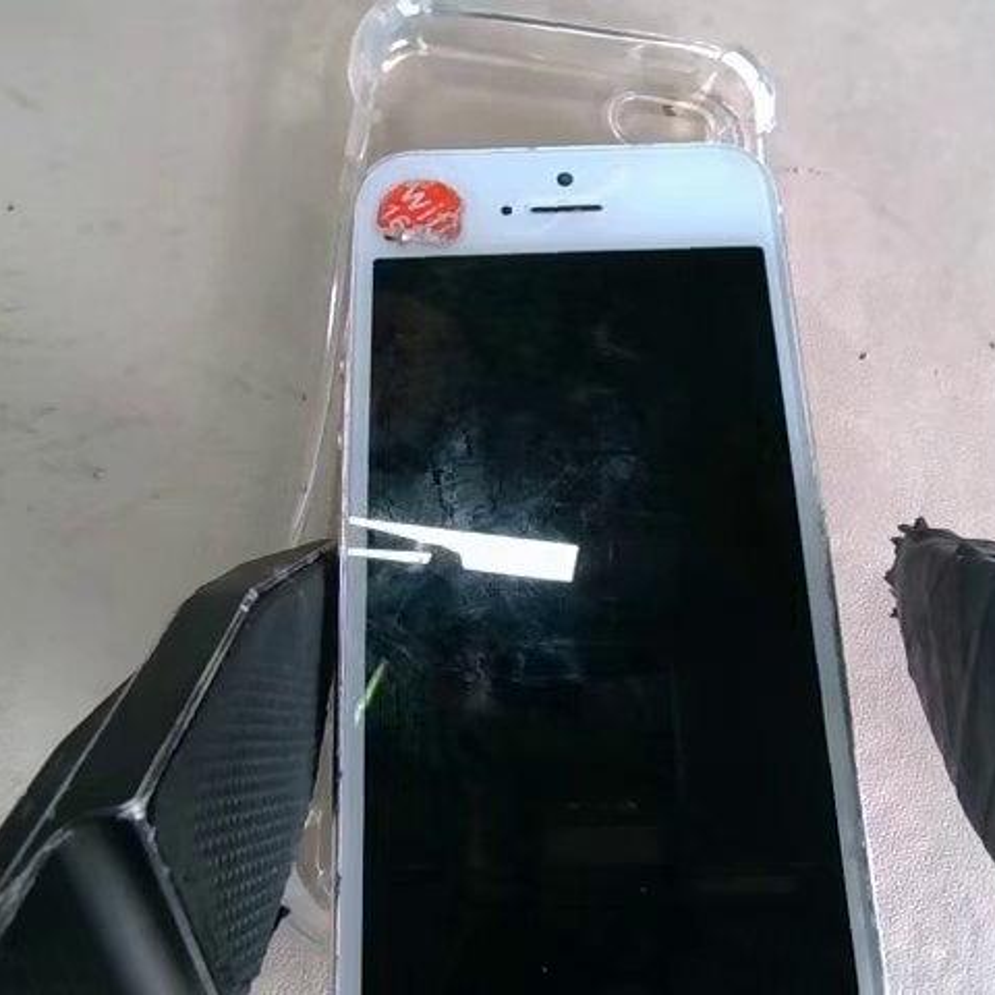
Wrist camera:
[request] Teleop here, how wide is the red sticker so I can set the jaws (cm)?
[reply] 1.1 cm.
